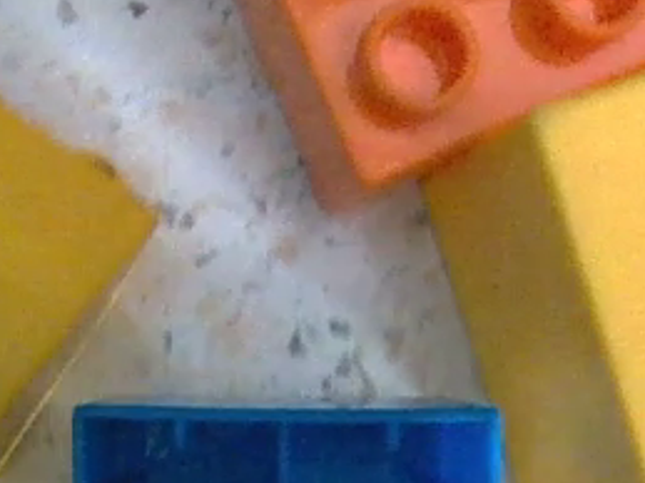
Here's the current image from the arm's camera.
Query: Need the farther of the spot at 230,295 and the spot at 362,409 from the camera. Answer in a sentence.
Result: I'd go with the spot at 230,295.
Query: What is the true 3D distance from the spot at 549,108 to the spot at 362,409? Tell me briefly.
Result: Best guess: 2.6 centimetres.
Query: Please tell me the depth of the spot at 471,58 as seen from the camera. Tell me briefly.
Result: Approximately 8.1 centimetres.
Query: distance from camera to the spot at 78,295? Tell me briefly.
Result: Close to 7.6 centimetres.
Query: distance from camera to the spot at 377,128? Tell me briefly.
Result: Estimated at 8.3 centimetres.
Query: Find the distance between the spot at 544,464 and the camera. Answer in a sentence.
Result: It's 9.0 centimetres away.
